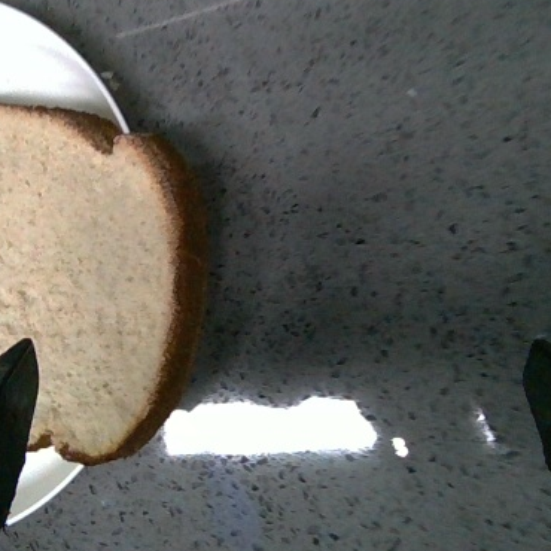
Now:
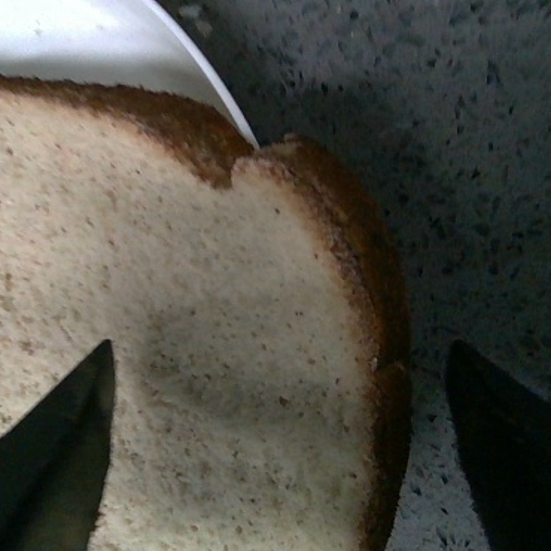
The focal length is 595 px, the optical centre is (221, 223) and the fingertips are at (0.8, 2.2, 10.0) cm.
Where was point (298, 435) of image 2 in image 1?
[136, 297]
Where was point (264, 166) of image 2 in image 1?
[129, 138]
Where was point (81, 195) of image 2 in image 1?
[24, 166]
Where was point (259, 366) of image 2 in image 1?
[118, 258]
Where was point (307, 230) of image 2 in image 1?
[148, 172]
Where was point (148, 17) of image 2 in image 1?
[79, 72]
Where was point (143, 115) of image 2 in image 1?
[68, 116]
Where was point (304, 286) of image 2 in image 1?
[145, 206]
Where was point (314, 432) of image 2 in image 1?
[145, 293]
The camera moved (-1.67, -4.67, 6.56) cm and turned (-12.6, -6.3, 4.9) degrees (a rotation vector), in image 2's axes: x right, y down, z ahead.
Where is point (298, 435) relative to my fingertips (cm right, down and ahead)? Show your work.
Match in image 1: (136, 297)
Lens distortion: small
Without the rotation = (136, 297) rotated by (12.6, 6.3, -4.9) degrees = (203, 170)
Parallax in y = 170 − 435 = -265 px
Pixels from centre = 170 − 223 = -53 px
Depth = (focal length × move down − pixels from centre × move ahead) / parallax = (595 × (-4.67) − (-53) × 6.56) / (-265) = (-2778.65 − (-347.68)) / (-265) = -2430.97 / (-265) = 9.2 cm
Right of the camera = (x − centre x) × depth / focal length = (298 − 221) × 9.2 / 595 = 1.2 cm
Down from the camera = (y − centre y) × depth / focal length = (435 − 223) × 9.2 / 595 = 3.3 cm
From the fingertips = (right, down, depth) − fingertips = (1.2, 3.3, 9.2) − (0.8, 2.2, 10.0) = (0.4, 1.1, -0.8) cm
Between the fingers? yes
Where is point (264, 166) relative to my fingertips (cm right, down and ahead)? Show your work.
Match in image 1: (129, 138)
Lens distortion: small
Without the rotation = (129, 138) rotated by (12.6, 6.3, -4.9) degrees = (179, 6)
Parallax in y = 6 − 166 = -160 px
Pixels from centre = 6 − 223 = -217 px
Depth = (focal length × move down − pixels from centre × move ahead) / parallax = (595 × (-4.67) − (-217) × 6.56) / (-160) = (-2778.65 − (-1423.52)) / (-160) = -1355.13 / (-160) = 8.5 cm
Right of the camera = (x − centre x) × depth / focal length = (264 − 221) × 8.5 / 595 = 0.6 cm
Down from the camera = (y − centre y) × depth / focal length = (166 − 223) × 8.5 / 595 = -0.8 cm
From the fingertips = (right, down, depth) − fingertips = (0.6, -0.8, 8.5) − (0.8, 2.2, 10.0) = (-0.2, -3.0, -1.5) cm
Between the fingers? no
